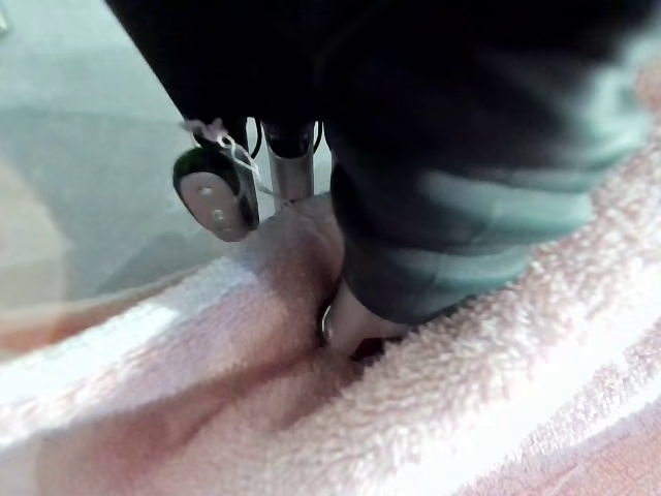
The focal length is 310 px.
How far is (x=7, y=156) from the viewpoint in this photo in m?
0.138

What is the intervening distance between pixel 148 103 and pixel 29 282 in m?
0.097

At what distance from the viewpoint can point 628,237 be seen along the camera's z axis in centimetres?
8.9

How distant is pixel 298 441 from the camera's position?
0.095 meters

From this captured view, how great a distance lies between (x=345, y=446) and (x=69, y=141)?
17.5cm

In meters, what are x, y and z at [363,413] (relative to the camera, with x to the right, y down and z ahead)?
(0.007, 0.044, 0.090)

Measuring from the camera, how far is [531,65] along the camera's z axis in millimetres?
40

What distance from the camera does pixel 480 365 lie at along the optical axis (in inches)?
3.36

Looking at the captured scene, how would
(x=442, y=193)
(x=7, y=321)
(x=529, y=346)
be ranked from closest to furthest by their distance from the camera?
(x=442, y=193) → (x=529, y=346) → (x=7, y=321)

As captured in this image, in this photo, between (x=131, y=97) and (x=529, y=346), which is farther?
(x=131, y=97)

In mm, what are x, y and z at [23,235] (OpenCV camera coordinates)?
(-143, -11, 139)

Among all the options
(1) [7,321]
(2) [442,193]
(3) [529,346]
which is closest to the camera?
(2) [442,193]

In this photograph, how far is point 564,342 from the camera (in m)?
0.087

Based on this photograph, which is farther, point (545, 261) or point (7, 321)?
point (7, 321)

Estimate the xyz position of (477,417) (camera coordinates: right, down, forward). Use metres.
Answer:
(0.038, 0.044, 0.086)

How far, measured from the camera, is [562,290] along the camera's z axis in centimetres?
8.7

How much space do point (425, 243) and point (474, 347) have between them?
0.041 metres

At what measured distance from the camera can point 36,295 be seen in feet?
0.449

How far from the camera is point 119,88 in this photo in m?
0.147

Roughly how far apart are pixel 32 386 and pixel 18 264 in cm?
6.6

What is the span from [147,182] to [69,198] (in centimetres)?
3.5

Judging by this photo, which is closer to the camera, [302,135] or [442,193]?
[442,193]

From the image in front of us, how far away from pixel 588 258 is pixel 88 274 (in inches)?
7.53
